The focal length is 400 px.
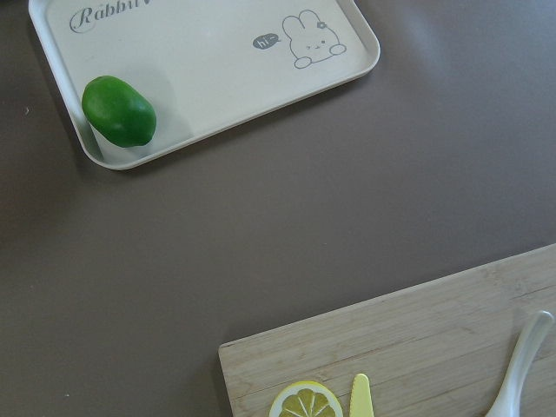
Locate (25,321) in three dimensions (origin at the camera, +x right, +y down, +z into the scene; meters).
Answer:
(-0.203, 0.089, 0.323)

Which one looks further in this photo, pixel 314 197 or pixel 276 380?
pixel 314 197

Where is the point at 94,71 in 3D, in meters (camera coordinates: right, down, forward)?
(-0.177, -0.134, 0.389)

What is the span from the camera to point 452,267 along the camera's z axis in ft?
1.21

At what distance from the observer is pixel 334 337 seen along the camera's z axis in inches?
12.93

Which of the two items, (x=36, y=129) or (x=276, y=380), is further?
(x=36, y=129)

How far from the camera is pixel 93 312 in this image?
1.082ft

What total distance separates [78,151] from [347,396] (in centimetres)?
31.2

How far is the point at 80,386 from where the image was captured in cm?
31.3

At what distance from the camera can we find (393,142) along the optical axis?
1.307ft

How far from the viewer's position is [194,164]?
1.225ft

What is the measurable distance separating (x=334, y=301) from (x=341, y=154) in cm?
13.9

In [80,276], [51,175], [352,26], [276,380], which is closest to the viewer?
[276,380]

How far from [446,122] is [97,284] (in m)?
0.36

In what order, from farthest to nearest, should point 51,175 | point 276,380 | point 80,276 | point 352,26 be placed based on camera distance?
point 352,26 > point 51,175 > point 80,276 > point 276,380

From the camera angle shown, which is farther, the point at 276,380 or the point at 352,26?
the point at 352,26

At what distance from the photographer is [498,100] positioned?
0.42 meters

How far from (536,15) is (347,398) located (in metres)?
0.46

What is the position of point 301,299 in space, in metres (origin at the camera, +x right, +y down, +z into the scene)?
(0.020, 0.076, 0.347)

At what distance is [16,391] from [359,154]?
13.79 inches

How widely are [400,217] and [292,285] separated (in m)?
0.12

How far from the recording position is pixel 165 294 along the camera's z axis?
0.34m

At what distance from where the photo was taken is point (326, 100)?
0.41 meters
